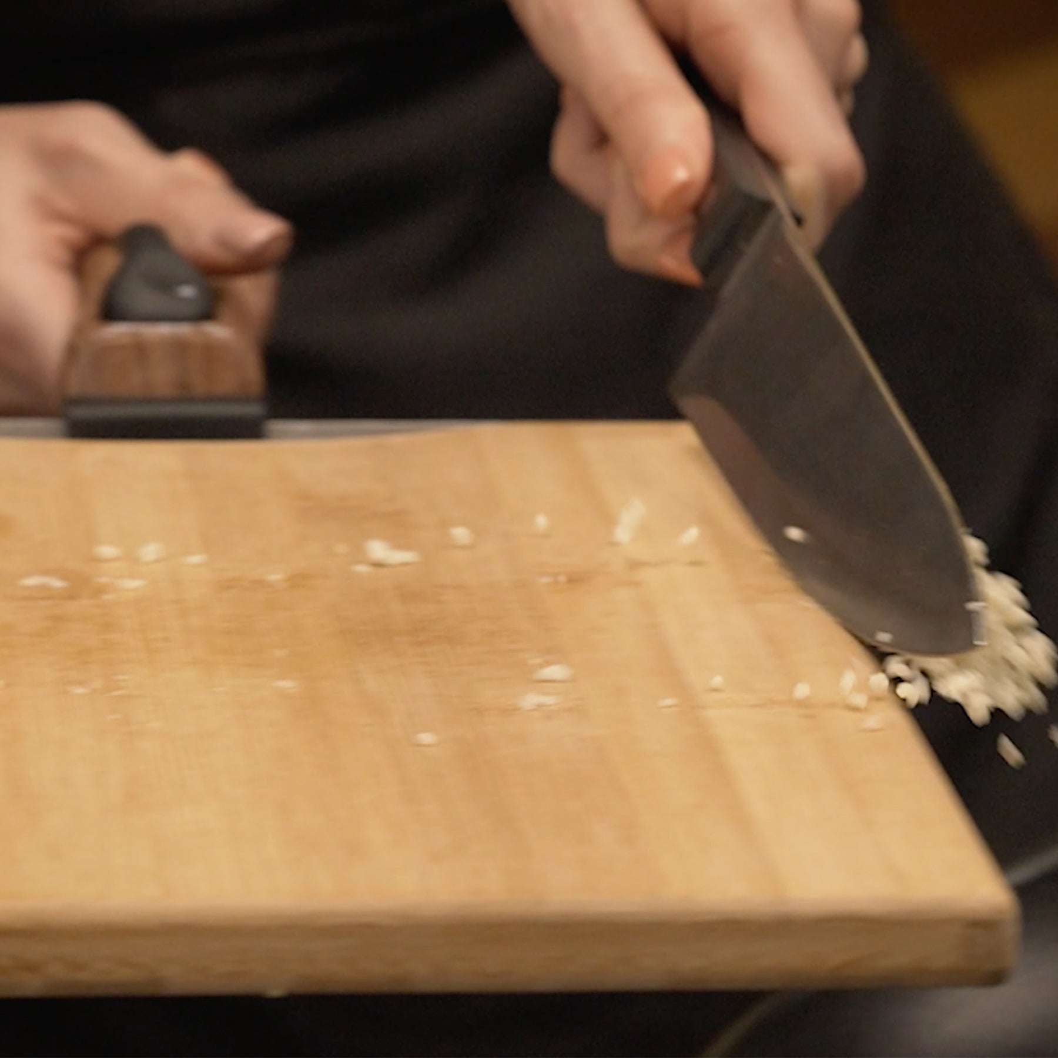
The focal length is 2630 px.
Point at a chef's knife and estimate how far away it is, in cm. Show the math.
Position in the image: (816, 424)
Opposite edges: (710, 99), (921, 653)
Apparent size = √((921 − 710)² + (653 − 99)²) = 593 px
Physical size ≈ 17.0 cm
Distance from the camera = focal length × physical size / apparent size = 2630 × 17.0 / 593 = 75.4 cm
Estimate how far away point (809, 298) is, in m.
0.752
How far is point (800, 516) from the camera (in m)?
0.762
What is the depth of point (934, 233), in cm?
103.3
